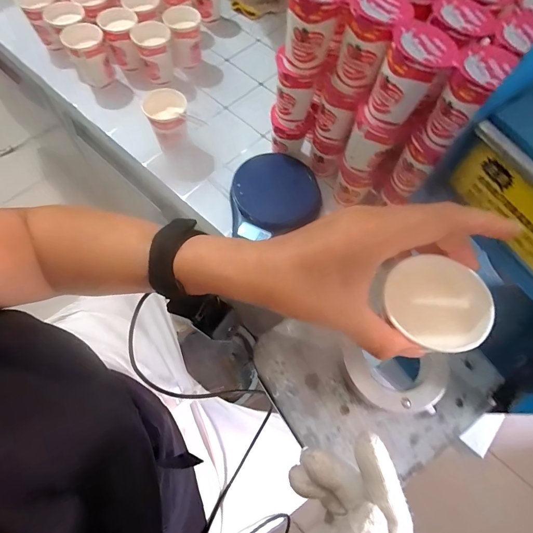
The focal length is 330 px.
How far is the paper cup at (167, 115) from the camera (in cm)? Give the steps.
Edge pixels: (165, 87), (165, 150)
Actual size ≈ 10.2 cm
Size in pixels = 150 - 87 = 63 px
Depth = focal length × actual size / size in pixels = 330 × 10.2 / 63 = 53.4 cm
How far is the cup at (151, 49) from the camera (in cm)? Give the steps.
Edge pixels: (144, 21), (169, 82)
Actual size ≈ 12.1 cm
Size in pixels = √((169 - 144)² + (82 - 21)²) = 66 px
Depth = focal length × actual size / size in pixels = 330 × 12.1 / 66 = 60.5 cm
